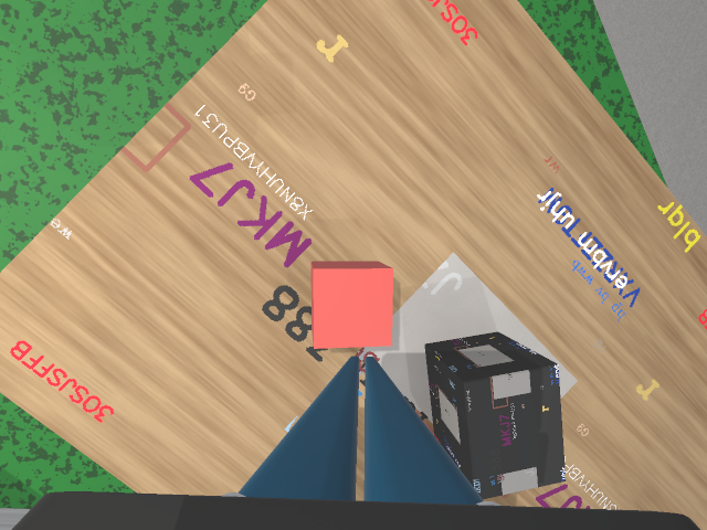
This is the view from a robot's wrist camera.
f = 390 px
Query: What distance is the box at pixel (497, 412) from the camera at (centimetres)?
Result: 19.7 centimetres
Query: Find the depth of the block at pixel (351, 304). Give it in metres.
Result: 0.203 metres
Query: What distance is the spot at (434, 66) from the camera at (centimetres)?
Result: 23.8 centimetres
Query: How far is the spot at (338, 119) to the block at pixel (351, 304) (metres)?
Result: 0.111 metres
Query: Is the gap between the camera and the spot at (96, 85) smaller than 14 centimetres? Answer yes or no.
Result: No
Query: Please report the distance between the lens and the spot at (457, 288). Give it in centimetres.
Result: 25.4 centimetres
